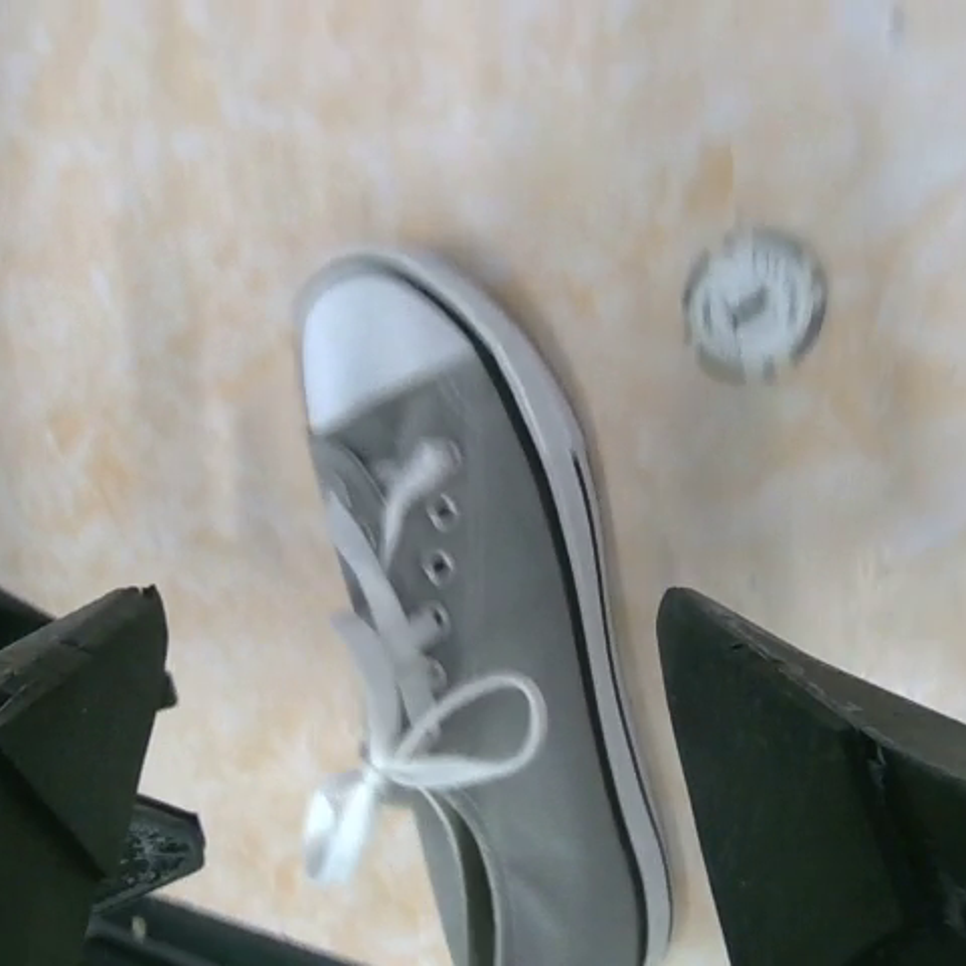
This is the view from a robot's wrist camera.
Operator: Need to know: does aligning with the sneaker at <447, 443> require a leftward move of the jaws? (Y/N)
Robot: N
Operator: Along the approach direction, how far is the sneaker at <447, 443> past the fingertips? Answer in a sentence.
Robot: The fingertips would draw even with the sneaker at <447, 443> after a forward move of 99 millimetres.
